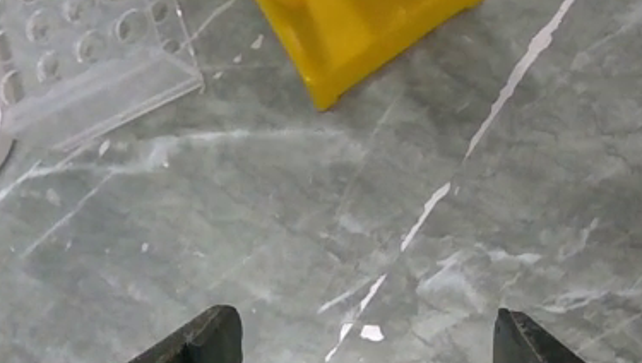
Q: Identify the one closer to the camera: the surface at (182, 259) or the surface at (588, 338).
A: Measured from the camera, the closer of the surface at (182, 259) and the surface at (588, 338) is the surface at (588, 338).
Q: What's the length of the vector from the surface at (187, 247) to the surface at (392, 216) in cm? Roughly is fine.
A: distance from the surface at (187, 247) to the surface at (392, 216) is roughly 9 cm
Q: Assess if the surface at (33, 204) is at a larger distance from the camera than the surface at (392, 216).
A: Yes.
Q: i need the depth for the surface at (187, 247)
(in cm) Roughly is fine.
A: The camera sees the surface at (187, 247) at a depth of 31 cm.
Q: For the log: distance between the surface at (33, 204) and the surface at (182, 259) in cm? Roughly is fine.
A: Going straight from the surface at (33, 204) to the surface at (182, 259) covers 8 cm.
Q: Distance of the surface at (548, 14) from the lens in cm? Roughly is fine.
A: The image puts the surface at (548, 14) at a depth of 28 cm.
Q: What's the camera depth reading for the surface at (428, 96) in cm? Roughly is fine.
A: The surface at (428, 96) is at a depth of 29 cm.
